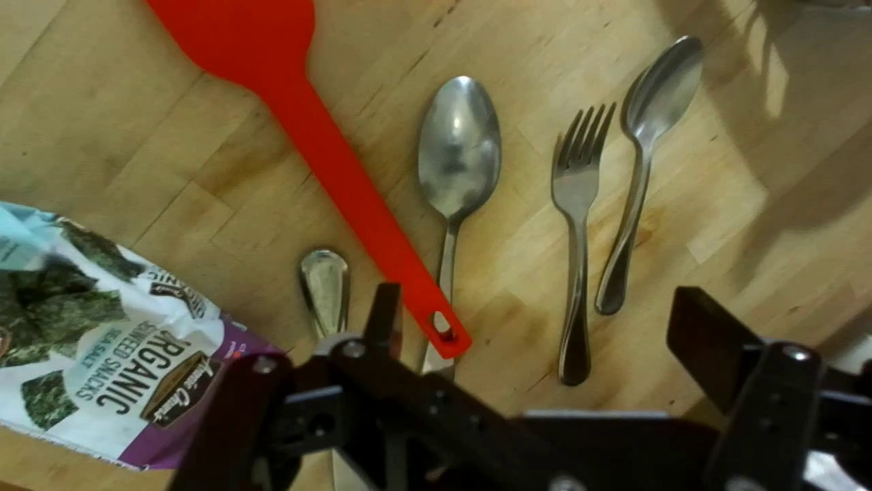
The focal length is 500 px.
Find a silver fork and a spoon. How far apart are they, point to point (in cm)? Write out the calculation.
Silver fork: pixel (573, 172), depth ≈ 26.5 cm
Spoon: pixel (458, 144), depth ≈ 23.0 cm
Gap in the image plane ≈ 6.3 cm
Depth gap = 26.5 − 23.0 = 3.5 cm
Straight-line distance = √(gap in the image plane² + depth gap²) = √(6.3² + 3.5²) = 7.2 cm
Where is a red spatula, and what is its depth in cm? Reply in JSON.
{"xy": [243, 38], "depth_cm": 19.6}
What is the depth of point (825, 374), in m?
0.111
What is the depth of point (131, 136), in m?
0.207
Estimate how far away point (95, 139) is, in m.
0.205
